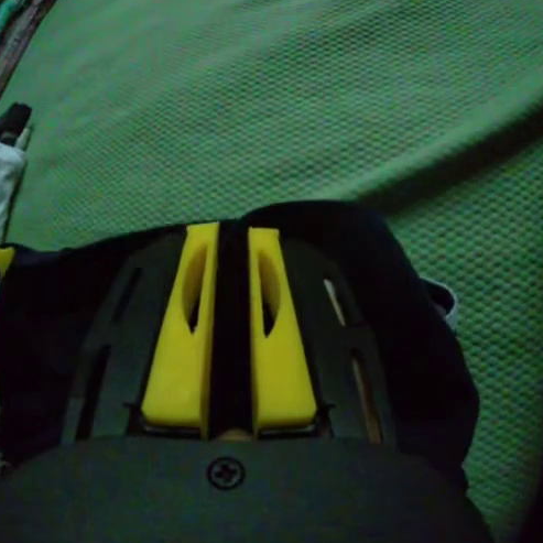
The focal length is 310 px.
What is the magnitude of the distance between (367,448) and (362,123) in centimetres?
24.5

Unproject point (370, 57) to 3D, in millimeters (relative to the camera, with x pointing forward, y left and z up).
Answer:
(238, -98, 195)

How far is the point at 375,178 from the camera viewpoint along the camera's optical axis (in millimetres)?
211

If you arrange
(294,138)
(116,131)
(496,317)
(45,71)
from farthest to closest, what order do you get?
(45,71)
(116,131)
(294,138)
(496,317)

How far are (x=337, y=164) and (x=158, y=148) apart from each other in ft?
0.588

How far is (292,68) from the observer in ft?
0.841

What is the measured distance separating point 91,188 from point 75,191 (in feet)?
0.096

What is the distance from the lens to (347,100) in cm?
24.0

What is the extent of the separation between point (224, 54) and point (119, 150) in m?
0.158

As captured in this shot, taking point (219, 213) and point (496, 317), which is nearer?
point (496, 317)

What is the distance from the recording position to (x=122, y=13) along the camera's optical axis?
367 mm

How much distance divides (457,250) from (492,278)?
0.033 meters

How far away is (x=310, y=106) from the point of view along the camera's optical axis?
248 millimetres

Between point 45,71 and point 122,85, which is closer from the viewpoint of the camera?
point 122,85

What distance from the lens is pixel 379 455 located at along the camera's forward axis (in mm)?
53

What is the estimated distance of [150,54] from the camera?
31.3 cm

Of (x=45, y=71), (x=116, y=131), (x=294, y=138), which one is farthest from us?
(x=45, y=71)

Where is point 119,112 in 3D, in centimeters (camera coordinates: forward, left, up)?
(30.5, 17.9, 18.7)

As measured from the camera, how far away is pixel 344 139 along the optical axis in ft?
0.770

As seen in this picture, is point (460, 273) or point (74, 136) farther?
point (74, 136)

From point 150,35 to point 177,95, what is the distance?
6.05 inches

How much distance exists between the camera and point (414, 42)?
228 mm

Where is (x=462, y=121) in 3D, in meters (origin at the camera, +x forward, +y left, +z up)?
(0.204, -0.156, 0.114)
